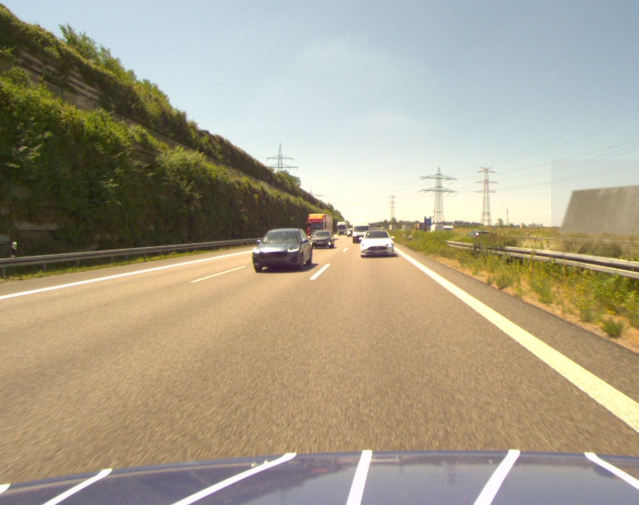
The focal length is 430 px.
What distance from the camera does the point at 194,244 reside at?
38.7m

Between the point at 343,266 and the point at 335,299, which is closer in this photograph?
the point at 335,299

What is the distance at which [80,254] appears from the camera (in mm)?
23777

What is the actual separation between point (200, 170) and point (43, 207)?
22541mm

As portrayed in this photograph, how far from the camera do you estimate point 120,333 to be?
7.81m

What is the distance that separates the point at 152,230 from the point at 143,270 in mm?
13496

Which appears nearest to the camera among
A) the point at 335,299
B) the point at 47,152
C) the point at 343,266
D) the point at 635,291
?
the point at 635,291

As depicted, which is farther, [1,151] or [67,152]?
[67,152]

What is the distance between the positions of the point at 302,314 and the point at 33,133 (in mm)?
20840

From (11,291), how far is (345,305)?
11.0 metres

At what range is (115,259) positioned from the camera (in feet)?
87.6

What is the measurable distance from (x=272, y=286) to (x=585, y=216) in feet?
93.0

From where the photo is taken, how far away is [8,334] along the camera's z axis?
8202mm

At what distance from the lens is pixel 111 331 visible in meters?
8.10

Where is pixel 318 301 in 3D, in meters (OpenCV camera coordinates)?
(0.04, 1.13, 10.16)

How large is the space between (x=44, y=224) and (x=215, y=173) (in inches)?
1045

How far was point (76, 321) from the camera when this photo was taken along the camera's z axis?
9.02 metres

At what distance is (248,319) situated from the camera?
28.1 ft

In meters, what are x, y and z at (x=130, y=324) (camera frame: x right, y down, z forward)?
(-3.41, 1.31, 8.53)

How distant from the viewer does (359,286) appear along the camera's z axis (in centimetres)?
1236

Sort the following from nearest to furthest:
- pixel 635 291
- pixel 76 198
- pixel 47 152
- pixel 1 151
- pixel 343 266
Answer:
pixel 635 291, pixel 343 266, pixel 1 151, pixel 47 152, pixel 76 198

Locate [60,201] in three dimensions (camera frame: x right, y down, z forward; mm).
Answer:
(-13392, -2737, 24374)
